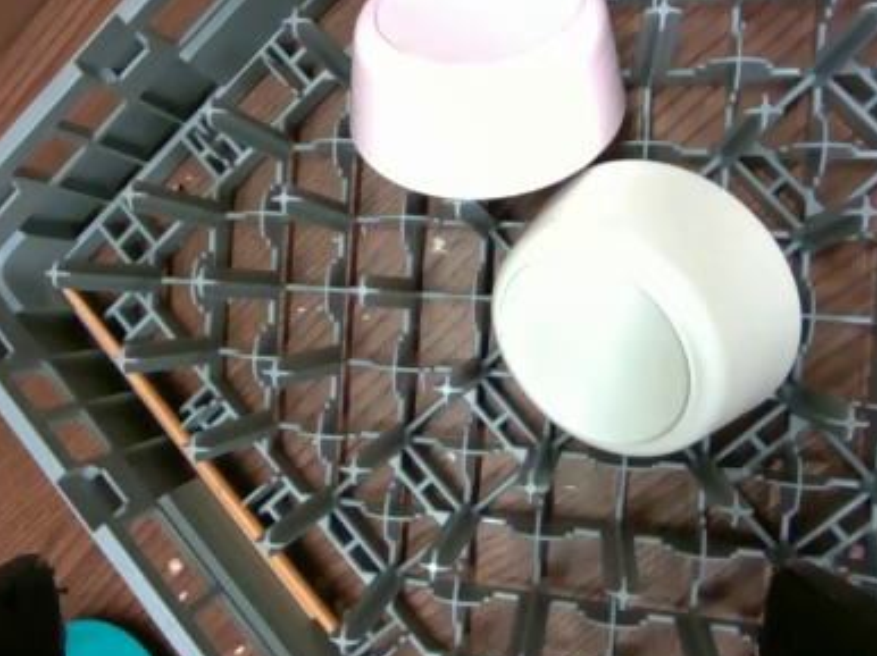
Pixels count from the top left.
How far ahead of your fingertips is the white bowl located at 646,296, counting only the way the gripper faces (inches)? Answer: 6.3 in
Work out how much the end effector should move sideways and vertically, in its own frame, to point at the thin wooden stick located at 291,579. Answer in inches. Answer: Left 2.5 in; down 8.2 in
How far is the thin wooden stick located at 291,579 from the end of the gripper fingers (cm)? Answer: 31.3 cm
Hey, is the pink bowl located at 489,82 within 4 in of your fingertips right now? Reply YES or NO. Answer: NO
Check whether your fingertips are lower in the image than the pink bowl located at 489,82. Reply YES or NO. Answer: YES
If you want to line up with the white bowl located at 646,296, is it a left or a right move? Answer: Right
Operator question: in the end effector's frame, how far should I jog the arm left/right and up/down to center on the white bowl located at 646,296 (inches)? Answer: Right 3.1 in; down 0.9 in
